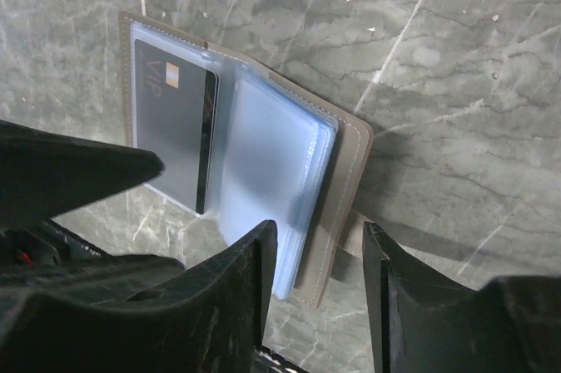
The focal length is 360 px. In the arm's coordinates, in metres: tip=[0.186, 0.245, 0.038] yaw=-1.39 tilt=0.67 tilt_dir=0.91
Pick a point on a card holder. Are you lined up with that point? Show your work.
Card holder: at (261, 149)
Where the gripper would land, going straight down: (340, 212)
Offset right in the picture ~ -0.039 m
Offset up in the picture ~ 0.026 m
Picture right, in the arm's axes = (cos(yaw), sin(yaw)) = (cos(-1.39), sin(-1.39)) = (0.180, -0.984)
Picture up, in the arm's axes = (-sin(yaw), cos(yaw)) = (0.984, 0.180)
Move = offset right * picture right + offset up * picture up = -0.039 * (0.180, -0.984) + 0.026 * (0.984, 0.180) = (0.019, 0.043) m
Target = tip + move = (0.186, 0.245) + (0.019, 0.043) = (0.205, 0.288) m
Distance to move = sqrt(0.019**2 + 0.043**2) = 0.047 m
Lined up (within 0.02 m)? 0.047 >= 0.02, so no
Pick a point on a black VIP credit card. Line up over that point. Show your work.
Black VIP credit card: at (176, 85)
Where the gripper would land, going straight down: (340, 212)
Offset right in the picture ~ -0.091 m
Offset up in the picture ~ 0.052 m
Picture right, in the arm's axes = (cos(yaw), sin(yaw)) = (cos(-1.39), sin(-1.39)) = (0.180, -0.984)
Picture up, in the arm's axes = (-sin(yaw), cos(yaw)) = (0.984, 0.180)
Move = offset right * picture right + offset up * picture up = -0.091 * (0.180, -0.984) + 0.052 * (0.984, 0.180) = (0.035, 0.099) m
Target = tip + move = (0.186, 0.245) + (0.035, 0.099) = (0.221, 0.344) m
Distance to move = sqrt(0.035**2 + 0.099**2) = 0.105 m
Lined up already (within 0.02 m)? 0.105 >= 0.02, so no
